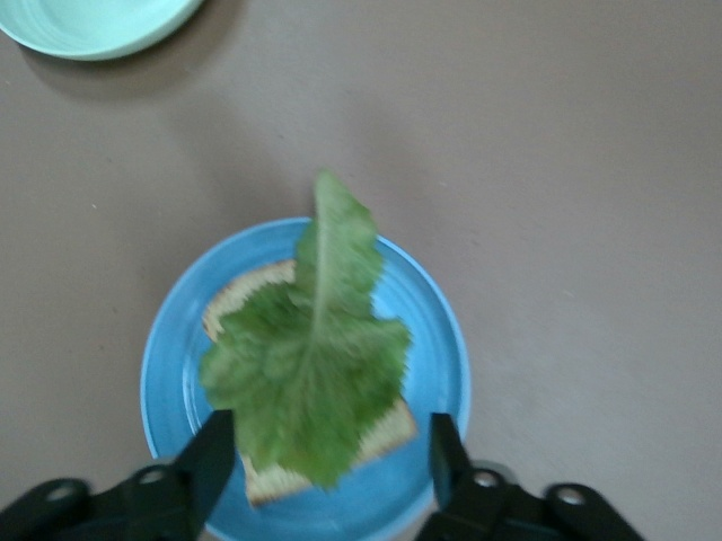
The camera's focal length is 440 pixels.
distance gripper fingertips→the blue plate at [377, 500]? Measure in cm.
Around 11.6cm
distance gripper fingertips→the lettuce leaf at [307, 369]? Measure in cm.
Around 8.6cm
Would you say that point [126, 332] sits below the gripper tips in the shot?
No
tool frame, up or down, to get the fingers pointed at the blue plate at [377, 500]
Down
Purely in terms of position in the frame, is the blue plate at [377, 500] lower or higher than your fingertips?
Lower
